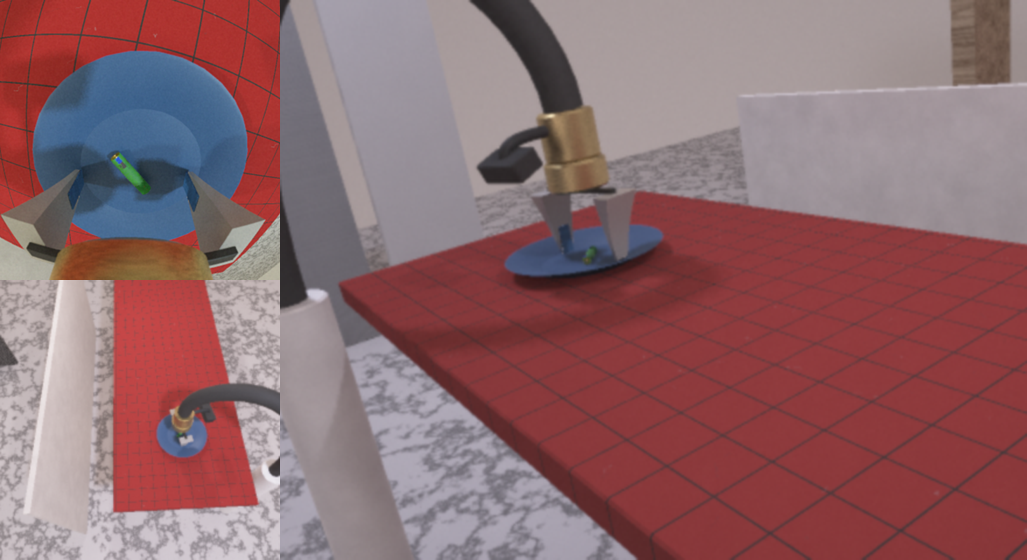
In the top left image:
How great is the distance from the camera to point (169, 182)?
0.146 metres

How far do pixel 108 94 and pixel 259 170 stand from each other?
0.595 feet

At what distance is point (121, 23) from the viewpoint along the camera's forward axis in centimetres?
9.9

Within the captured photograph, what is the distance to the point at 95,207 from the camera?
152 mm

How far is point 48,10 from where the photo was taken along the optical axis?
9.0cm

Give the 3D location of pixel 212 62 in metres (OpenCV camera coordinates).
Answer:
(0.059, -0.062, 0.111)

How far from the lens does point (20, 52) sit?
0.101 meters

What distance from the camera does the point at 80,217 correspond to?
0.490 feet

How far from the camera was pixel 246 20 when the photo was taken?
0.094 metres

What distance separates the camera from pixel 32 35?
9.7 cm

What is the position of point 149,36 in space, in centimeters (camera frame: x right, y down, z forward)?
(0.8, -7.8, 10.4)

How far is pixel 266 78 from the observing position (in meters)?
0.114

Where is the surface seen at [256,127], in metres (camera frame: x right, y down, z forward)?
(0.116, -0.013, 0.132)
